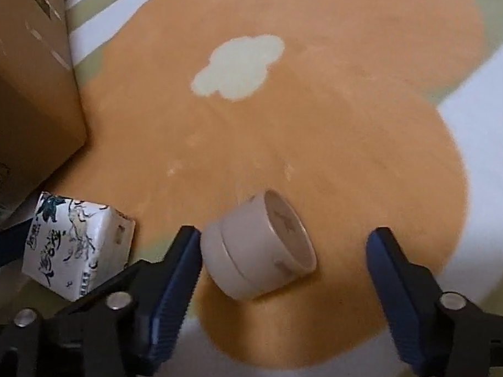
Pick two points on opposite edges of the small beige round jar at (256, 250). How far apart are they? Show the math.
True span ≈ 3.1 cm
Opposite edges: (234, 207), (276, 290)
Apparent span = sqrt((276 - 234)^2 + (290 - 207)^2) = 93 px
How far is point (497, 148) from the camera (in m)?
0.120
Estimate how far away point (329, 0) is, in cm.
19.0
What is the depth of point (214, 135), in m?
0.155
